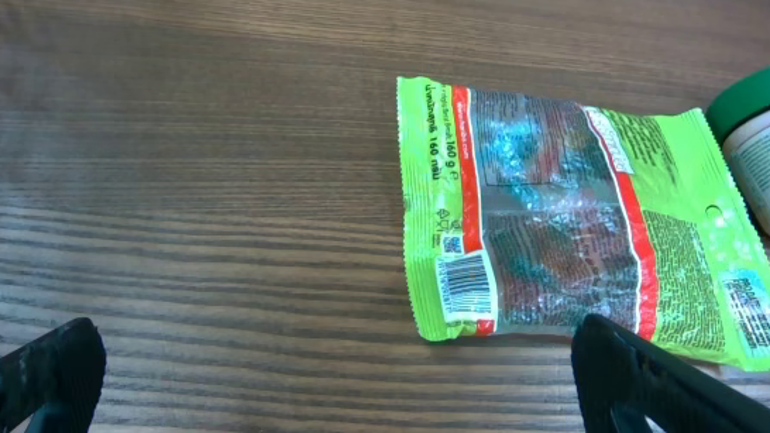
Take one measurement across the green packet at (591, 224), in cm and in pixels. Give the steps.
True size ≈ 17.7 cm
Edge pixels: (405, 207), (759, 240)
Size in pixels = sqrt((759 - 405)^2 + (240 - 207)^2) = 356 px
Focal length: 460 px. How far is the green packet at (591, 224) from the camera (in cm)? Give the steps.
Distance from the camera = focal length * true size / size in pixels = 460 * 17.7 / 356 = 22.9 cm
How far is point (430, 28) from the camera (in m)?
0.303
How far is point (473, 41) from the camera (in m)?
0.304
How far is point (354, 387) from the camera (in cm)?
18.7
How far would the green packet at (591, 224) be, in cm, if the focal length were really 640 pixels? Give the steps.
Distance from the camera = focal length * true size / size in pixels = 640 * 17.7 / 356 = 31.8 cm
